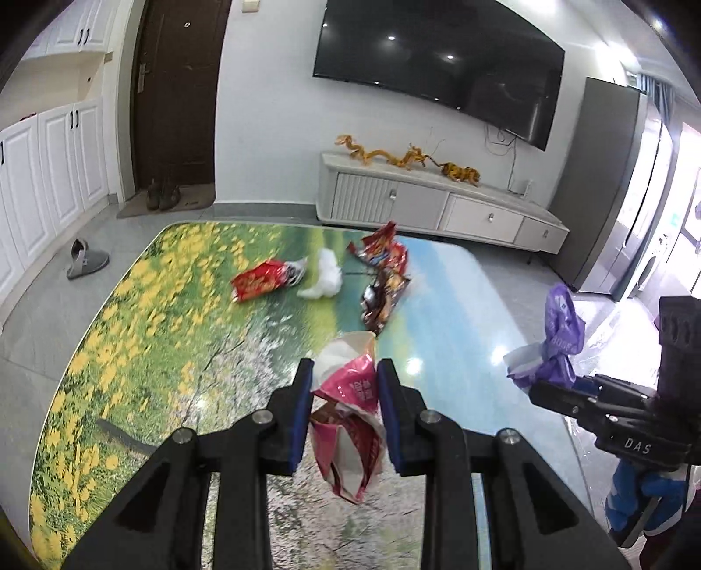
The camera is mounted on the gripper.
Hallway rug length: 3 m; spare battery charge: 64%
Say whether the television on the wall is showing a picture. No, its screen is dark.
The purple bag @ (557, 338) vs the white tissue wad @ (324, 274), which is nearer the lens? the purple bag
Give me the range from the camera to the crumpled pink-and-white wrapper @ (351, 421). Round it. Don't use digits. four inches
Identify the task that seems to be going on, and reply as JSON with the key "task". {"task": "picking up crumpled wrappers and other litter from a table with grippers"}
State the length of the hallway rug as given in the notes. 3 m
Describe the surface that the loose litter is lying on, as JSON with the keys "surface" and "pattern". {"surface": "tabletop", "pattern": "printed nature scene with yellow flowers and blue water"}
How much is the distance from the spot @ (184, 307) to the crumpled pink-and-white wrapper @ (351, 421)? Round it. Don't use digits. ten inches
